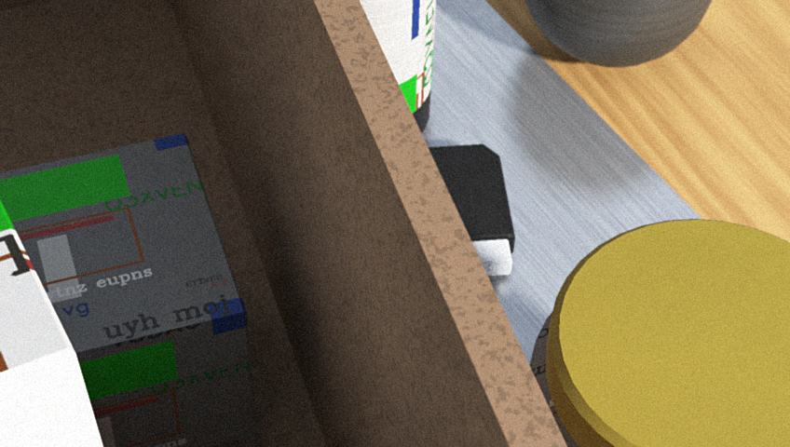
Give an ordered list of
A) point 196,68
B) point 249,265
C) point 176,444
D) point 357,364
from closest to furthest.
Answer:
point 357,364 → point 176,444 → point 249,265 → point 196,68

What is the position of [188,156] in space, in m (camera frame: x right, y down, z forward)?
(-0.056, -0.018, 0.438)

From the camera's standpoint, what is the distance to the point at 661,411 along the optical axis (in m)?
0.36

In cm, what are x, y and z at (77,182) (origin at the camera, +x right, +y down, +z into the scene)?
(-8.5, -1.1, 43.1)

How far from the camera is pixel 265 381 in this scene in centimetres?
47.5

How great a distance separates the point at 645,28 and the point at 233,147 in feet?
0.46

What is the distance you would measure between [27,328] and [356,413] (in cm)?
14.0

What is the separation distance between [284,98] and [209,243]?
4.7 centimetres

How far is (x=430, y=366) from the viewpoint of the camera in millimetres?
307

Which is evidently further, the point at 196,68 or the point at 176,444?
the point at 196,68

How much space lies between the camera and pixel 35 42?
56.7cm

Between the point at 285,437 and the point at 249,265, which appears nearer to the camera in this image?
the point at 285,437

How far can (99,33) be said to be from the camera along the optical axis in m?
0.57

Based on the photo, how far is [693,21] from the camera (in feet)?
1.76

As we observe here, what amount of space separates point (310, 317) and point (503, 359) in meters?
0.16

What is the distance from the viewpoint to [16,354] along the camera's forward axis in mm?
269

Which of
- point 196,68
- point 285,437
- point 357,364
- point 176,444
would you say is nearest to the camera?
point 357,364

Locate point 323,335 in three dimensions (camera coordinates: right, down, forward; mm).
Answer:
(-19, 29, 421)

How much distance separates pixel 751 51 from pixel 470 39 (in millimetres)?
101

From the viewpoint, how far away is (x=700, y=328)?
371 mm

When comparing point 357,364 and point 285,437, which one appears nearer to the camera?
point 357,364

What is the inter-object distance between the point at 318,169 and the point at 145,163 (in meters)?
0.08

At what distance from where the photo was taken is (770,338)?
369 mm
